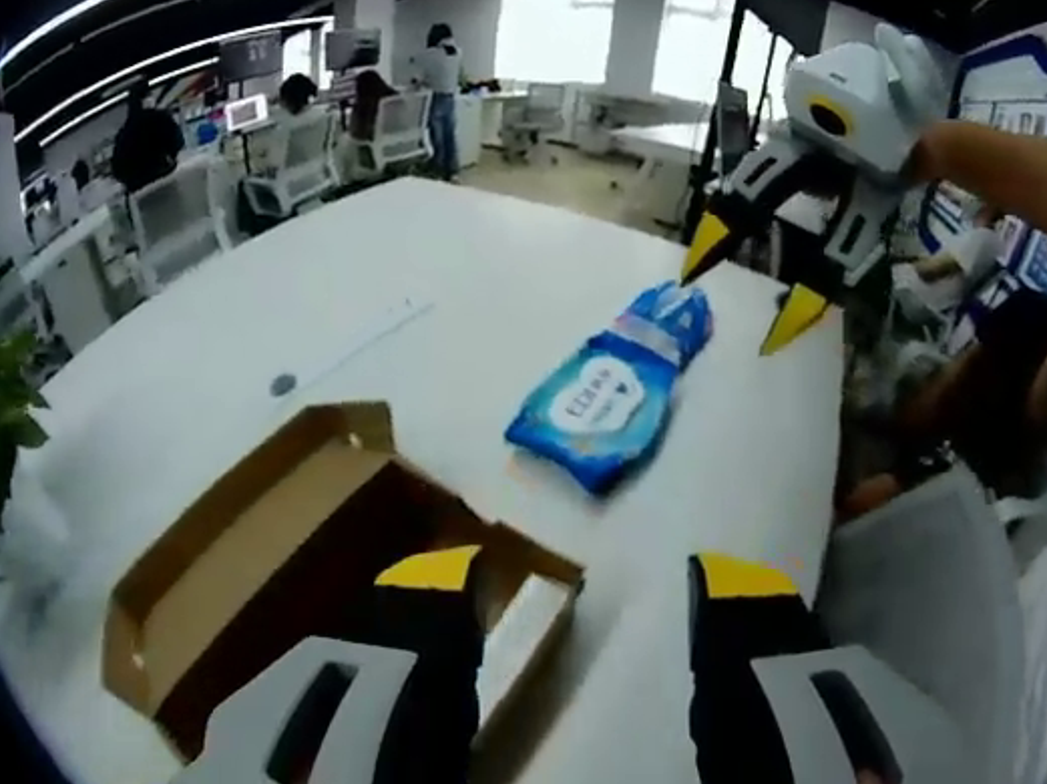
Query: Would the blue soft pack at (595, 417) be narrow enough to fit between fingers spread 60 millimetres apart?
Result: No.
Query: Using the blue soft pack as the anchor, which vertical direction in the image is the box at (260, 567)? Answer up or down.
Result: Down.
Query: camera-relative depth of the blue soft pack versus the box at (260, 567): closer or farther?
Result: Farther.
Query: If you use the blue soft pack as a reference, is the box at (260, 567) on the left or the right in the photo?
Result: Left.
